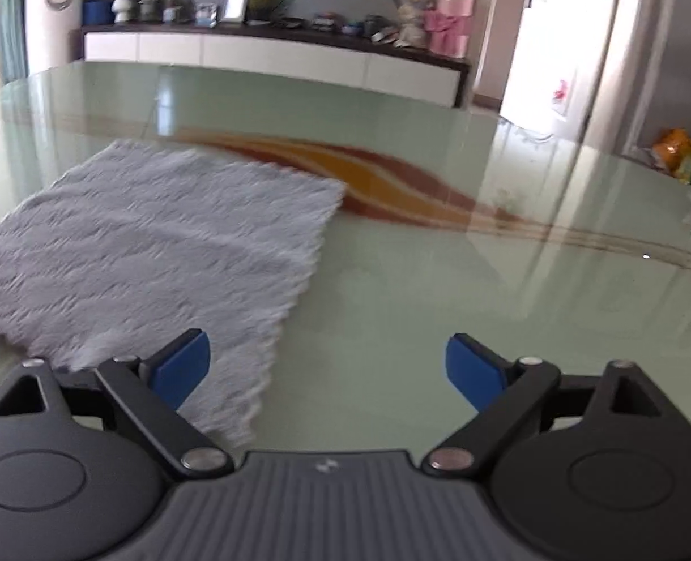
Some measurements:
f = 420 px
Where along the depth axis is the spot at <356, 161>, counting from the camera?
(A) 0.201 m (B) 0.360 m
(B) 0.360 m
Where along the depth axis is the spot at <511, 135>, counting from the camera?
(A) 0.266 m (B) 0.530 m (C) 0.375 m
(B) 0.530 m
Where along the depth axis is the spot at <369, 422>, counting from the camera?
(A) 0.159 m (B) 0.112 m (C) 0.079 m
(A) 0.159 m
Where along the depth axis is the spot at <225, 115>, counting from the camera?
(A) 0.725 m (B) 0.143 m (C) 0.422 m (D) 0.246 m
(C) 0.422 m
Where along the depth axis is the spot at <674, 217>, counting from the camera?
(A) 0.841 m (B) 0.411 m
(B) 0.411 m
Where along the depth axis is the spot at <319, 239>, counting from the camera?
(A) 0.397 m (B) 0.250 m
(B) 0.250 m
